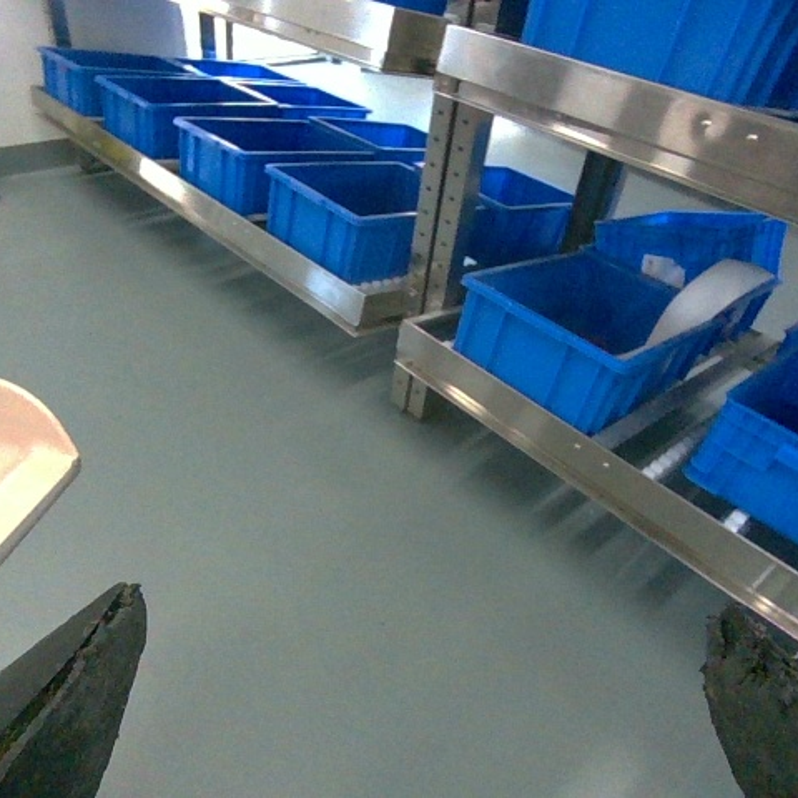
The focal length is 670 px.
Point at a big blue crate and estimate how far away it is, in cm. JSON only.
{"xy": [546, 325], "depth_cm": 117.7}
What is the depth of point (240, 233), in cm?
182.6
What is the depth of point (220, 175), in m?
1.85
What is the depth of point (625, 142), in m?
0.93
